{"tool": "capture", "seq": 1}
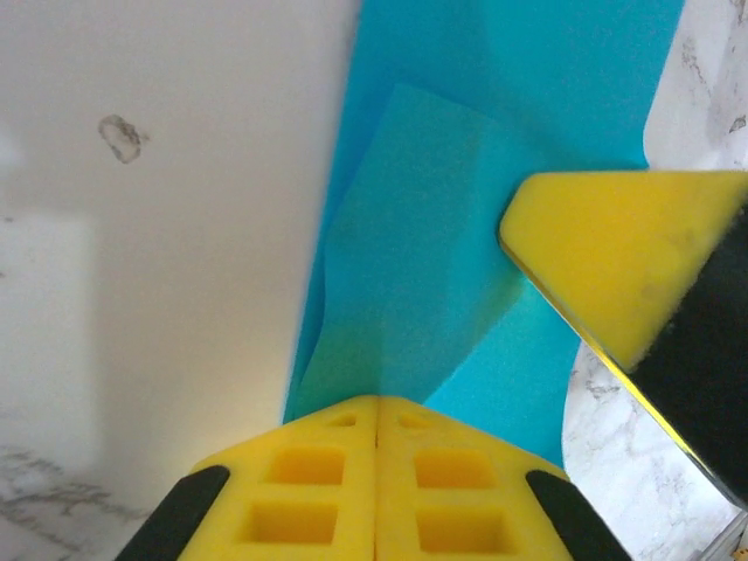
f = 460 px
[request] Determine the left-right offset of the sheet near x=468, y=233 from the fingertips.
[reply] 1.8 cm to the right
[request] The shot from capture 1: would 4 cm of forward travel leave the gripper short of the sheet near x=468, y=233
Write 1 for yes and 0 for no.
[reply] 0
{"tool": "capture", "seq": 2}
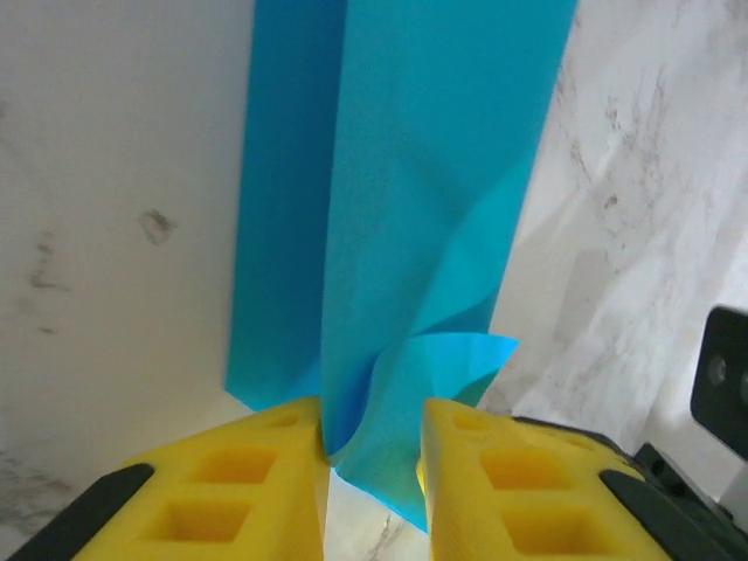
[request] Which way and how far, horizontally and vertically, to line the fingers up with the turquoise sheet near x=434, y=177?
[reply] 1.4 cm to the right, 3.8 cm up
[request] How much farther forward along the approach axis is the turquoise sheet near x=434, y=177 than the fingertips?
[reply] 4.6 cm
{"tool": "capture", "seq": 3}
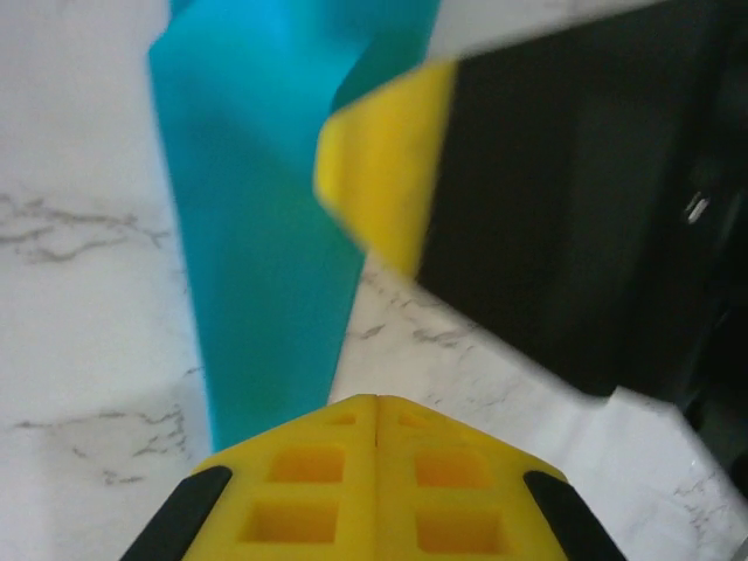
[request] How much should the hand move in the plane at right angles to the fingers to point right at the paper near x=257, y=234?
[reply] 2.5 cm to the left, 3.4 cm up
